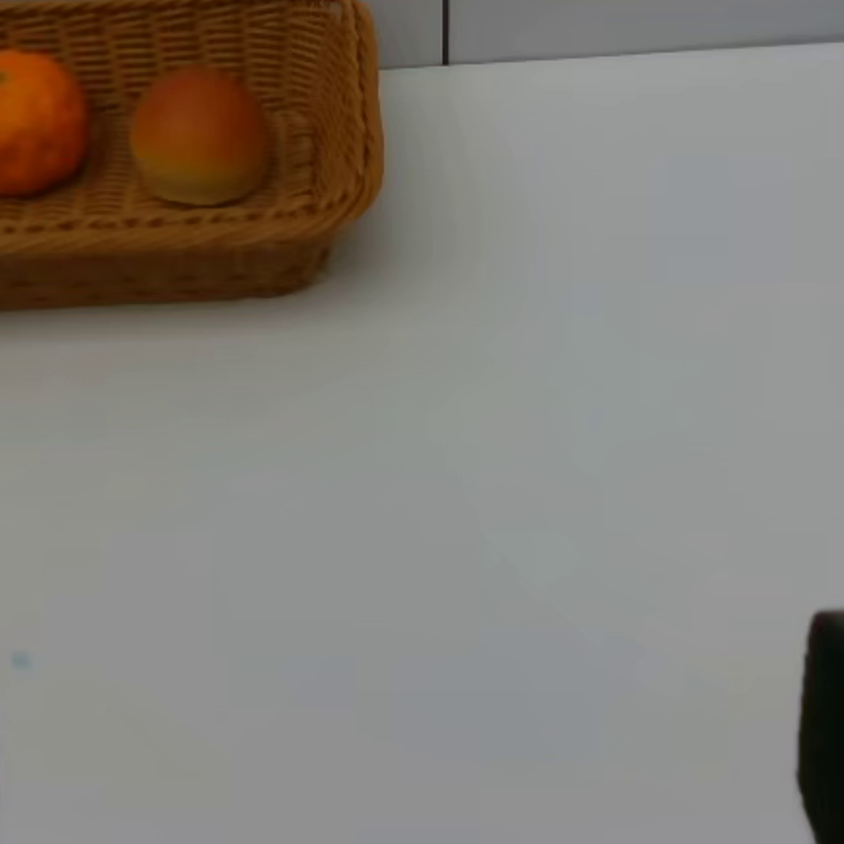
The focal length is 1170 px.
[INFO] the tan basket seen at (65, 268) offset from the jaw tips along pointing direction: 39.9 cm
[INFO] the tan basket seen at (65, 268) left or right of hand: left
